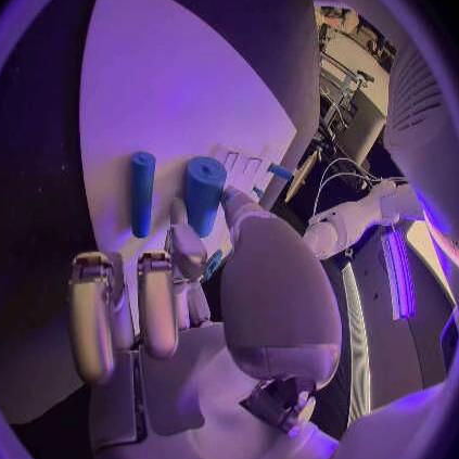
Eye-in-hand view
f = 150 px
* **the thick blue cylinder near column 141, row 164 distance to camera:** 0.07 m.
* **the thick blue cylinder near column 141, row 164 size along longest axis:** 0.05 m.
